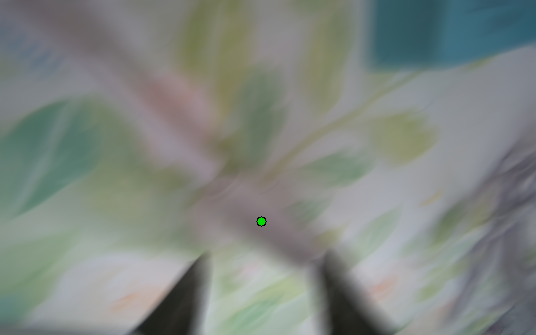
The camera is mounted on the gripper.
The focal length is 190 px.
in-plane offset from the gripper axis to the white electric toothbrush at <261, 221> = 0.0 inches left / 1.0 inches up
